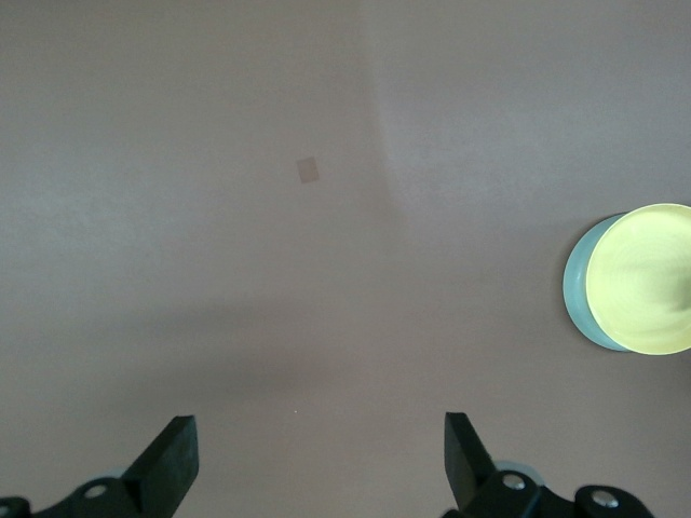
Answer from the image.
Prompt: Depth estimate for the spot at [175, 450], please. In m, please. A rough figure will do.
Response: I'd say 0.13 m.

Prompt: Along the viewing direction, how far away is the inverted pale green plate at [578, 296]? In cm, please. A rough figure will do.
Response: The depth is 52 cm.

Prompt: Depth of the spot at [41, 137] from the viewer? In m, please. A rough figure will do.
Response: Roughly 0.53 m from the viewpoint.

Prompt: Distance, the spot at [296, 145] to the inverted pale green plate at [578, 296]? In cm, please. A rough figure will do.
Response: 40 cm or so.

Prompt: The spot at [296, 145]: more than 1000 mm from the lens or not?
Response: No

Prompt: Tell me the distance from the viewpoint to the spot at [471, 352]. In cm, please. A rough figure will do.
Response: 55 cm, roughly.

